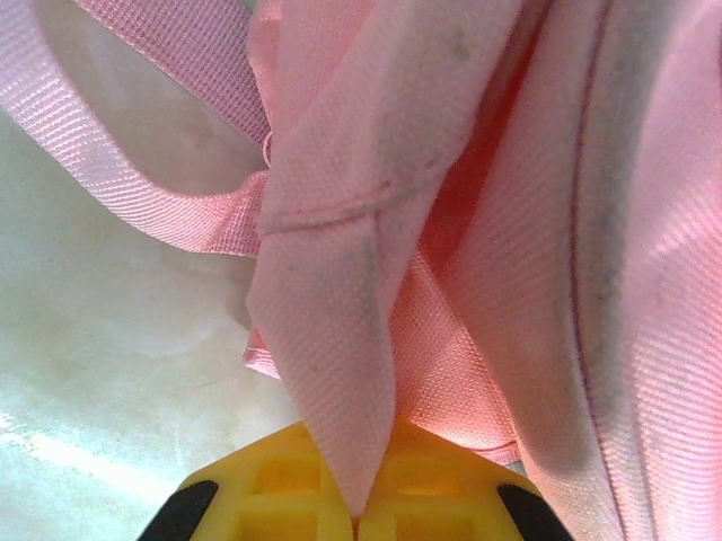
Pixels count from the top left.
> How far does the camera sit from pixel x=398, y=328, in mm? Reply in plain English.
Pixel x=398, y=328 lies at roughly 95mm from the camera.
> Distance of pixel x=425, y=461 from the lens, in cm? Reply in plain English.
The camera sees pixel x=425, y=461 at a depth of 7.2cm.
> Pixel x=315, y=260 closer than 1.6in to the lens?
nope
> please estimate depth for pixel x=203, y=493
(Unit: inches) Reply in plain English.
From the lens, pixel x=203, y=493 is about 2.4in away.
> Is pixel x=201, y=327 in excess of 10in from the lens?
nope
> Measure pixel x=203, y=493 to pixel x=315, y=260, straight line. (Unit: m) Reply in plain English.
The Euclidean distance from pixel x=203, y=493 to pixel x=315, y=260 measures 0.036m.
